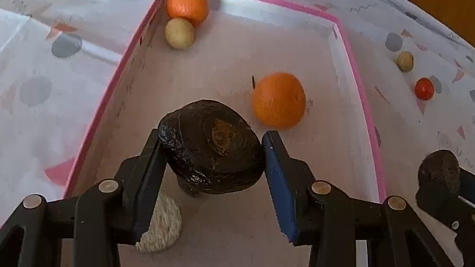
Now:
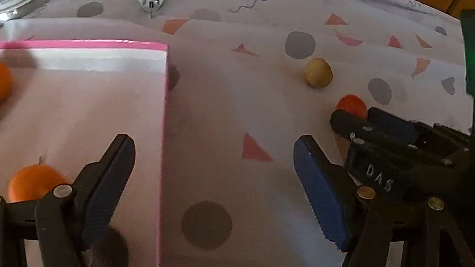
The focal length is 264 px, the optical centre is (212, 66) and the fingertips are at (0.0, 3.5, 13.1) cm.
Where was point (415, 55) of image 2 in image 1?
[456, 68]
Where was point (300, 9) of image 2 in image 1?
[387, 19]
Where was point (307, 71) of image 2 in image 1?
[400, 59]
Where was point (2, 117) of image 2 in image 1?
[194, 41]
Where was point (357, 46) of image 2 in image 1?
[425, 51]
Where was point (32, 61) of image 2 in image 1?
[217, 3]
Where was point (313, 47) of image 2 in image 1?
[401, 45]
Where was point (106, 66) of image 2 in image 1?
[284, 23]
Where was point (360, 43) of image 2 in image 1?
[426, 50]
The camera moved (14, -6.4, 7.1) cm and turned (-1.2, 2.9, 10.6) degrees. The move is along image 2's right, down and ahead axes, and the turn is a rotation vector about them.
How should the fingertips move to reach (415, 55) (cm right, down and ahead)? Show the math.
Match in image 1: (456, 68)
Lens distortion: too large to triangulate
Estimated depth ≈ 23.8 cm
Right of the camera ≈ 23.3 cm
Down from the camera ≈ -1.2 cm
From the fingertips = (right, down, depth) − fingertips = (23.3, -1.2, 23.8) − (0.0, 3.5, 13.1) = (23.3, -4.7, 10.7) cm
Between the fingers? no
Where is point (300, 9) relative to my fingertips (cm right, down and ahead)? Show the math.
Match in image 1: (387, 19)
Lens distortion: too large to triangulate
Estimated depth ≈ 29.1 cm
Right of the camera ≈ 10.3 cm
Down from the camera ≈ -6.6 cm
From the fingertips = (right, down, depth) − fingertips = (10.3, -6.6, 29.1) − (0.0, 3.5, 13.1) = (10.3, -10.1, 16.0) cm
Between the fingers? no
